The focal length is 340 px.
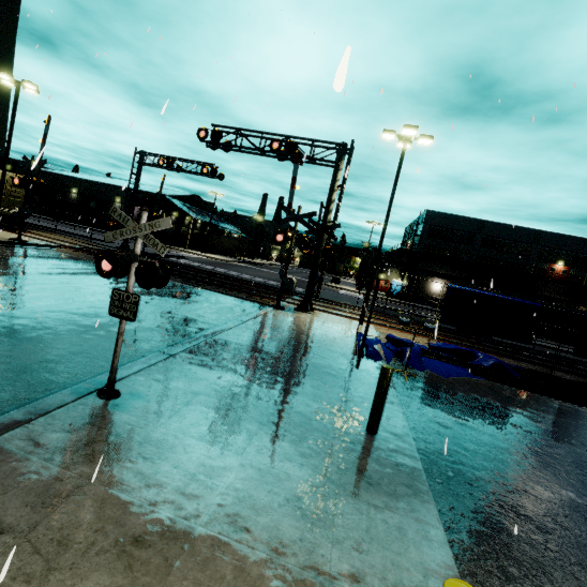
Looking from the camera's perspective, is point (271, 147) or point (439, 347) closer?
point (439, 347)

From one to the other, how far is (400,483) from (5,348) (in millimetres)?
7326

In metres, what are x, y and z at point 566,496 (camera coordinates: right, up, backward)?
(4.42, -3.29, -5.94)

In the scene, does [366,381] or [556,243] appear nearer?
[366,381]

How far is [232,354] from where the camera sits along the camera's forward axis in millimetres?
8523

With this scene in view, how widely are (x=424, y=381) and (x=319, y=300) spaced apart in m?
13.5

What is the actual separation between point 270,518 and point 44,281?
13024mm

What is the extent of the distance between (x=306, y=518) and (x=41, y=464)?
284cm

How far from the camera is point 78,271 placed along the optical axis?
16.0m

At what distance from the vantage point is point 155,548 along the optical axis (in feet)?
9.72

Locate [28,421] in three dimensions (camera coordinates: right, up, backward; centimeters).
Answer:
(-324, -155, -411)

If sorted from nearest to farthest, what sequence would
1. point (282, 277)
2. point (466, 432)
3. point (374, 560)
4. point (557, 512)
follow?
point (374, 560) → point (557, 512) → point (466, 432) → point (282, 277)

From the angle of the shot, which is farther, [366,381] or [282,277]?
[282,277]

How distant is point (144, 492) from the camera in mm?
3528

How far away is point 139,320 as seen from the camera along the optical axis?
10.4 metres

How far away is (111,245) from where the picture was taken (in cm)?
3084

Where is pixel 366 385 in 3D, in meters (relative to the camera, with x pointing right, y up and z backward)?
(1.78, -2.24, -8.65)

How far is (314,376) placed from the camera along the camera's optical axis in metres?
8.33

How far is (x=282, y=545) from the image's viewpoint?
3.34m

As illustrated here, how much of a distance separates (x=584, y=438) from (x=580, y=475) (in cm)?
286

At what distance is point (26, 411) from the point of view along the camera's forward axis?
426 centimetres

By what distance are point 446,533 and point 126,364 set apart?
5.56 m

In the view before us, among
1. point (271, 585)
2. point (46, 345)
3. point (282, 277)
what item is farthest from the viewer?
point (282, 277)
